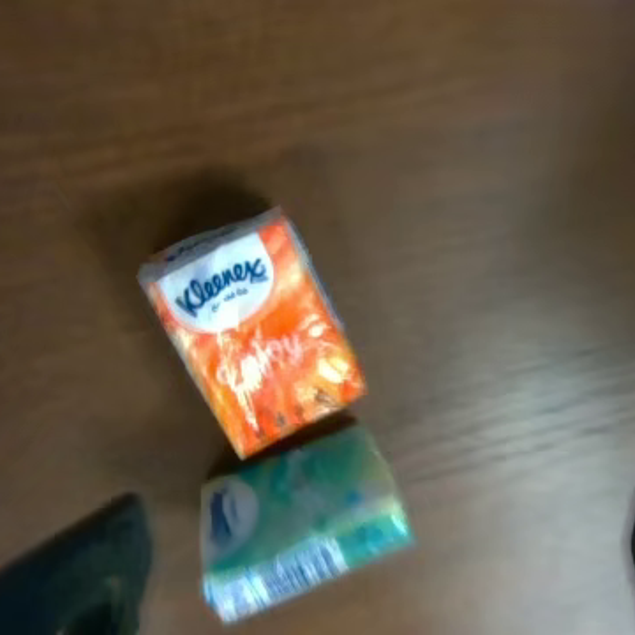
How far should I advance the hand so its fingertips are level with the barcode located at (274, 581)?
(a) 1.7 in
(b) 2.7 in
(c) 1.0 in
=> b
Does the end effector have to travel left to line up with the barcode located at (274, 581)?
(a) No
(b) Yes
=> b
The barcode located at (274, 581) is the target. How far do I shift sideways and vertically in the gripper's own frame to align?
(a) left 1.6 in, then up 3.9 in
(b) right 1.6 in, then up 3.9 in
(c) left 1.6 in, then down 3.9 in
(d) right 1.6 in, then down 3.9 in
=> c
